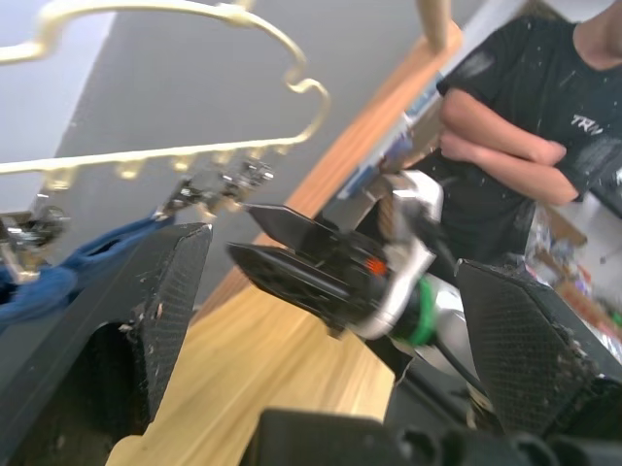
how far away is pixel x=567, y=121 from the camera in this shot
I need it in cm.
90.6 cm

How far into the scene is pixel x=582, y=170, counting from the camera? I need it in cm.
91.0 cm

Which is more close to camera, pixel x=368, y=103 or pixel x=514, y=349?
Pixel x=514, y=349

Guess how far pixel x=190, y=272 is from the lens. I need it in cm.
8.8 cm

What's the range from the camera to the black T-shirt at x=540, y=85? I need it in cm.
90.7 cm

